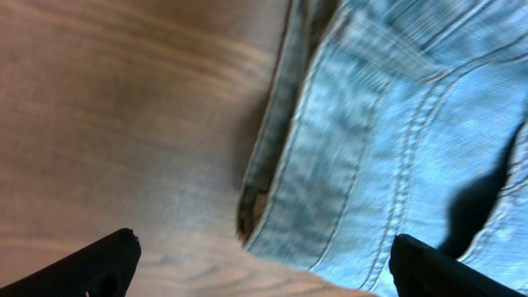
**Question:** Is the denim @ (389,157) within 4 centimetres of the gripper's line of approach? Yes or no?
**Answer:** No.

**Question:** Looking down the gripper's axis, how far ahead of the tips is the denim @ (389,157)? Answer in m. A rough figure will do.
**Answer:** 0.05 metres.

